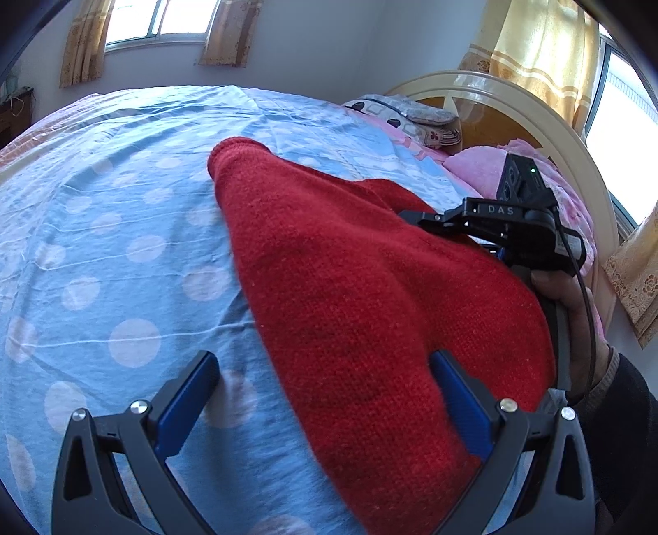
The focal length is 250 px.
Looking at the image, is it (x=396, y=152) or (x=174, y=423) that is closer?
(x=174, y=423)

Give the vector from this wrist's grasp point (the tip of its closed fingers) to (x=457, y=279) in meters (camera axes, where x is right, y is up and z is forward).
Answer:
(0.082, 0.035, 0.004)

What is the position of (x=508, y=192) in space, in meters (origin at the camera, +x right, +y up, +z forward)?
(0.191, 0.090, 0.193)

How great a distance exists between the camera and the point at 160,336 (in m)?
0.10

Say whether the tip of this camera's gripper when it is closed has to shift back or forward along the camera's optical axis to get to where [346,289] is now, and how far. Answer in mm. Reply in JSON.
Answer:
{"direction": "back", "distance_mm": 33}

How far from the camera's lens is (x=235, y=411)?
0.10 m

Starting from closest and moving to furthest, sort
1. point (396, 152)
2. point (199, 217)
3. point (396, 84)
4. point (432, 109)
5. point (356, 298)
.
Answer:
point (356, 298)
point (199, 217)
point (396, 152)
point (432, 109)
point (396, 84)

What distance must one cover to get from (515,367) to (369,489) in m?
0.10

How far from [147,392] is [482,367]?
0.528 ft

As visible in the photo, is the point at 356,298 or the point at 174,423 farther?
the point at 356,298

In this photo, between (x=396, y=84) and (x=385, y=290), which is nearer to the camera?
(x=385, y=290)

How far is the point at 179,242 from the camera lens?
0.498ft

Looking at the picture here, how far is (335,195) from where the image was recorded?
16.4 cm

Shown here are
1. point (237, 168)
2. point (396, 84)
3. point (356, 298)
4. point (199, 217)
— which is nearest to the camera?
point (356, 298)

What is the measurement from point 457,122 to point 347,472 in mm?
1415

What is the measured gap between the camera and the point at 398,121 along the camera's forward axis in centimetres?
96.5

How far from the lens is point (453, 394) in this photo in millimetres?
80

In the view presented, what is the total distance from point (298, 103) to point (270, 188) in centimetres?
87.0

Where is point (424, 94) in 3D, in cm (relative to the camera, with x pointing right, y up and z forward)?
(60.2, 108.1, 107.4)

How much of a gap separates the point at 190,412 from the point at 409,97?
5.614 feet

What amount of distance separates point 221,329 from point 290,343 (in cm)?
4.6

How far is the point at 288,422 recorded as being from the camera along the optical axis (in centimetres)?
9.9

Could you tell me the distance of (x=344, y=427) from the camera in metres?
0.08

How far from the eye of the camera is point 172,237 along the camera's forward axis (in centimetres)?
15.3

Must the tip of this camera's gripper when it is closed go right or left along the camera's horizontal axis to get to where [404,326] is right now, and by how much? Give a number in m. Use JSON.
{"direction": "right", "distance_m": 0.034}

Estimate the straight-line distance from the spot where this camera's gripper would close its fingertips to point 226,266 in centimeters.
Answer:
7.6

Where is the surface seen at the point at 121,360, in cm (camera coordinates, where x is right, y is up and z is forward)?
(-9.6, -3.9, 8.8)
